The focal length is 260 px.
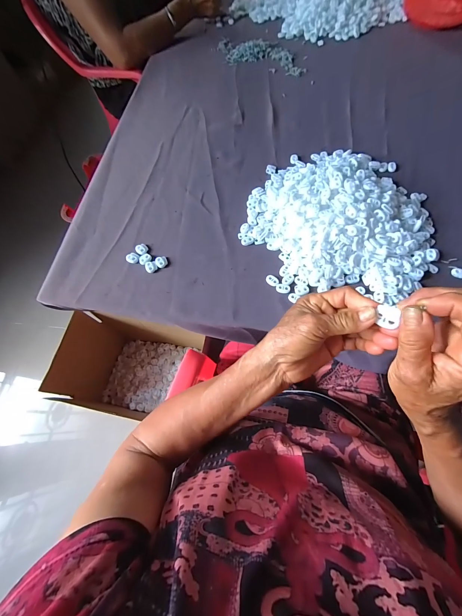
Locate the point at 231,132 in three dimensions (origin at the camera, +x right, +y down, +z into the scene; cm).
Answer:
(0.0, -39.7, 58.1)

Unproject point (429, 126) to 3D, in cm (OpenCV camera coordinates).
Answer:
(43.3, -39.5, 56.1)

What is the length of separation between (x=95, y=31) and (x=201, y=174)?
56.4 cm

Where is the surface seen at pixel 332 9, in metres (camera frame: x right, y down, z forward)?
(0.282, -0.834, 0.719)

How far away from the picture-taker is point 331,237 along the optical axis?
41.9 centimetres

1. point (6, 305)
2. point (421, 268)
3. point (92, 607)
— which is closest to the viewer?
point (92, 607)

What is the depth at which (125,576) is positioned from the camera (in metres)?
0.167

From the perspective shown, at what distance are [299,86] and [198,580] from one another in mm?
887

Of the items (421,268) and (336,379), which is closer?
(421,268)

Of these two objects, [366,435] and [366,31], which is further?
[366,31]

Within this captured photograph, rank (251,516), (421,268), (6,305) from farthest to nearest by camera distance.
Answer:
(6,305) > (421,268) > (251,516)

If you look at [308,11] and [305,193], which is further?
[308,11]

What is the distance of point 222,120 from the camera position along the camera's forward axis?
23.44 inches

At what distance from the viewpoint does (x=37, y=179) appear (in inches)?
61.41

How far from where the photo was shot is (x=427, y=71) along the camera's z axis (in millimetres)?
621

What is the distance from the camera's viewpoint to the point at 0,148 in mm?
1326

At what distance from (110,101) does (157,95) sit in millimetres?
375

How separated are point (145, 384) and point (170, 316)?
0.498 meters

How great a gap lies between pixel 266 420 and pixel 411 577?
0.193 metres

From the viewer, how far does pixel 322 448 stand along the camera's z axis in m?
0.316

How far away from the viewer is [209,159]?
548 millimetres

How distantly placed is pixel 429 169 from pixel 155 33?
794mm

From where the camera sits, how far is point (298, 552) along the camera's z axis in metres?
0.195
